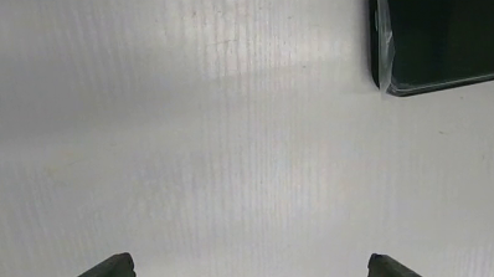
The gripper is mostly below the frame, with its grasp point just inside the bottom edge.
How much more forward travel do the fingers need to be level with the phone at (484,0)? Reply in plain English. Answer: The axial distance from the jaws to the phone at (484,0) is 145mm.
Is the phone at (484,0) on the gripper's right or left side? Reply in plain English. Answer: To line up with the phone at (484,0), the gripper must shift right.
